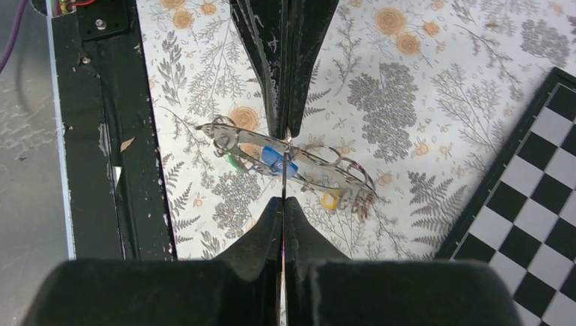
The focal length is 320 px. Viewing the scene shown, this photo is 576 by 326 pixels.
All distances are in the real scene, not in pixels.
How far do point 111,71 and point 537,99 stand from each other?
0.544 meters

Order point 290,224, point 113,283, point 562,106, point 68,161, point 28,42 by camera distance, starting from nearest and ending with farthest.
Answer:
point 113,283
point 290,224
point 562,106
point 68,161
point 28,42

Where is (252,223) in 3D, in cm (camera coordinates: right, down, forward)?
(-4.3, 7.4, 39.3)

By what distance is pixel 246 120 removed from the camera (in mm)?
417

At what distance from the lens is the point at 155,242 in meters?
0.393

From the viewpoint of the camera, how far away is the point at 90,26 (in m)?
0.446

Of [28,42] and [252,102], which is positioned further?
[28,42]

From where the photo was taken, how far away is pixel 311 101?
1.372 feet

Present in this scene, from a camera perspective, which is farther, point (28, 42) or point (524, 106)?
point (28, 42)

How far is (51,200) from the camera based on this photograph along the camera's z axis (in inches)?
16.03

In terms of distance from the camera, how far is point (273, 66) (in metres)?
0.143

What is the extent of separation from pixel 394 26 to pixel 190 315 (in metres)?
0.472

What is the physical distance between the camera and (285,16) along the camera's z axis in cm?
13.0

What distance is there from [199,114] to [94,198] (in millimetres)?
170

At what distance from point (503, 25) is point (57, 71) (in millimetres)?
606

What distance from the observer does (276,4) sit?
0.417 feet

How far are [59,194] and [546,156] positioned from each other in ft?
1.948

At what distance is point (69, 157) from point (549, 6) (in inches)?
26.08

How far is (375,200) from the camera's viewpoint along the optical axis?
39.1 cm

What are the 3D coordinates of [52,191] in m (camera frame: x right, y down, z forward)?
(-0.303, 0.037, 0.409)

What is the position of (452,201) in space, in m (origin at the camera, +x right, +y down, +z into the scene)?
(0.197, 0.046, 0.386)

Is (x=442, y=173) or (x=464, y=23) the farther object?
(x=464, y=23)

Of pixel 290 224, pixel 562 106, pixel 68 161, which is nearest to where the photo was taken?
pixel 290 224
